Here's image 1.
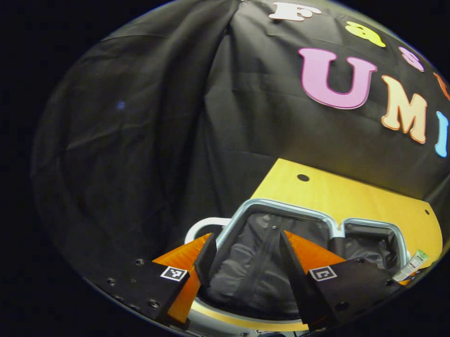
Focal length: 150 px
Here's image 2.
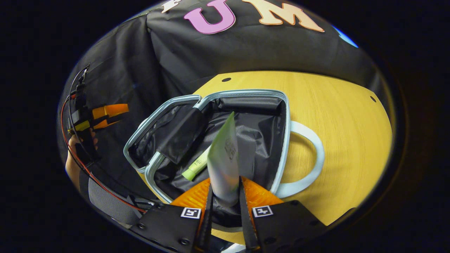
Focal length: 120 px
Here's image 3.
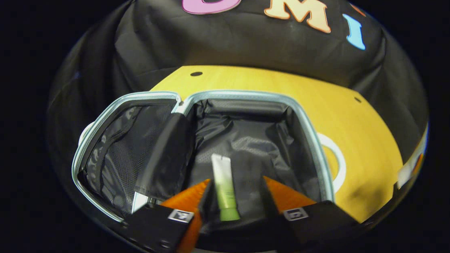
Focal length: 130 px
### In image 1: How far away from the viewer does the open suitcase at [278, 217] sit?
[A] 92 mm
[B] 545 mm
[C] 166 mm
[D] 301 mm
[D]

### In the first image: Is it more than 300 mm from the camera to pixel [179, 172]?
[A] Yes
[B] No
[A]

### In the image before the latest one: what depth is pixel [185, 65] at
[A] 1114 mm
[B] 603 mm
[B]

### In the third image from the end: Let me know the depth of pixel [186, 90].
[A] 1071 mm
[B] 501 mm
[B]

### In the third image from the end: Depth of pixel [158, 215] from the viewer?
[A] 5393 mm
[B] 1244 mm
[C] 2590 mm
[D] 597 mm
[D]

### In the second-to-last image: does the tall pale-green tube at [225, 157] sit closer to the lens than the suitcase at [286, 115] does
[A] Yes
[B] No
[A]

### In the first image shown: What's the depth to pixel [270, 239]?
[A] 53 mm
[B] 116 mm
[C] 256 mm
[C]

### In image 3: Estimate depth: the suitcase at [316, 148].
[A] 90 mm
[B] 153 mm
[B]

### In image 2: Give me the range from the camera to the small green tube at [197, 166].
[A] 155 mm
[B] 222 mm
[B]

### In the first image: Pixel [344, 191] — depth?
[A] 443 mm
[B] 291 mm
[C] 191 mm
[A]

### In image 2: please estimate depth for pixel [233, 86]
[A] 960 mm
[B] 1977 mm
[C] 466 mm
[C]

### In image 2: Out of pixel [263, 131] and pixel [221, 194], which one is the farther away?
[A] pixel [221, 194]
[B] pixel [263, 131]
[B]

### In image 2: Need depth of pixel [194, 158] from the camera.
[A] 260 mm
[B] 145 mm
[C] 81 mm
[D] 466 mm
[A]

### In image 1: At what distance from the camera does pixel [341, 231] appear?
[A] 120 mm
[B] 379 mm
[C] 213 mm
[C]

